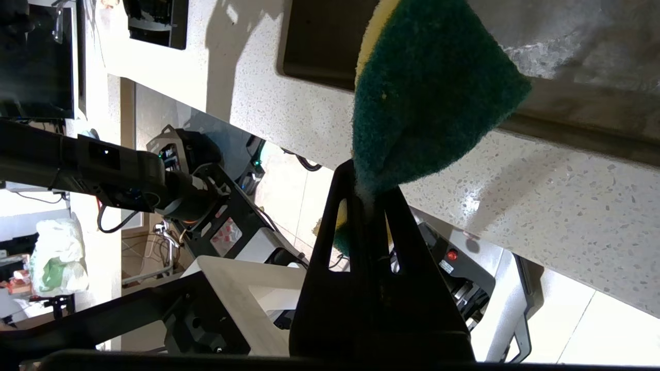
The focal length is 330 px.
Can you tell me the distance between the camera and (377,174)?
0.107m

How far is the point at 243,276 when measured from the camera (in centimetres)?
35.4

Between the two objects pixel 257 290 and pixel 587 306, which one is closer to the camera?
pixel 257 290

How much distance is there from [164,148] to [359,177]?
90.81 inches

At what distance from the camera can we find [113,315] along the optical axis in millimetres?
256

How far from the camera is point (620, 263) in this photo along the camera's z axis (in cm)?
24.2

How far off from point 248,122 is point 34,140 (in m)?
0.265

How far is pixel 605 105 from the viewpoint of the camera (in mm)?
397

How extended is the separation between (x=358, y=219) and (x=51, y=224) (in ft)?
5.662

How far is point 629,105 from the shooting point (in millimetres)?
382

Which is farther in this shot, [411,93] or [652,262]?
[652,262]

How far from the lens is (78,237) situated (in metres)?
1.400

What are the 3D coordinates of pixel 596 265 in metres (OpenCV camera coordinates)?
(0.206, 0.059, 0.251)

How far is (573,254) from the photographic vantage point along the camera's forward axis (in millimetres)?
261

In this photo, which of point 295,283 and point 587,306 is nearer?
point 295,283

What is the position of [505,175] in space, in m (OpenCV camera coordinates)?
(0.156, -0.011, 0.292)

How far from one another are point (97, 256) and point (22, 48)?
2.529 feet
